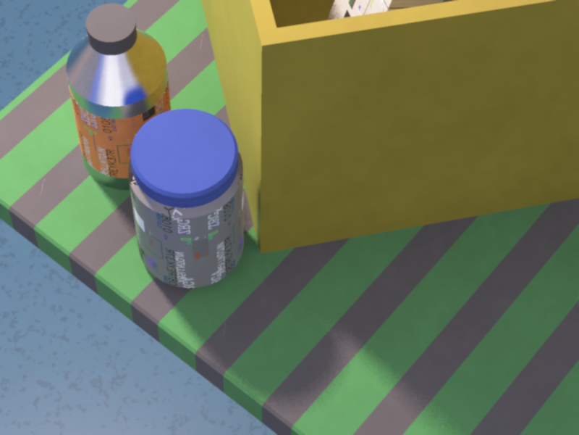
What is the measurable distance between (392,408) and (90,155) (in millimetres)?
260

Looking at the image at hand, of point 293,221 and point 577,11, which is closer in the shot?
point 577,11

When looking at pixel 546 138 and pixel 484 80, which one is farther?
pixel 546 138

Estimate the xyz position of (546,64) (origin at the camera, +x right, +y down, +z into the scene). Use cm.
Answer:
(14.9, -8.8, 81.0)

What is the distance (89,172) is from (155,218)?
0.131 meters

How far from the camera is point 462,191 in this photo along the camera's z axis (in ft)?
2.999

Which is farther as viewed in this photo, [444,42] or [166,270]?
[166,270]

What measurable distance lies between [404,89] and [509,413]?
219 mm

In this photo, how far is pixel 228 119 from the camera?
98.2cm

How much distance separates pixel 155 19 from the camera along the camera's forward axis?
1.027 m

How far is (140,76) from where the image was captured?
86.5 cm

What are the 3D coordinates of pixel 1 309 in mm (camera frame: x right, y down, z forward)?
(-356, 113, 1733)

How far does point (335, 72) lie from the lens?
0.773 metres

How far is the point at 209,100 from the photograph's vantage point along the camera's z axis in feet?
3.249

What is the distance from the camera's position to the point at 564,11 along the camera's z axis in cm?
77.0

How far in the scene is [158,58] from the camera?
2.884ft

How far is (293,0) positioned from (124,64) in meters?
0.216
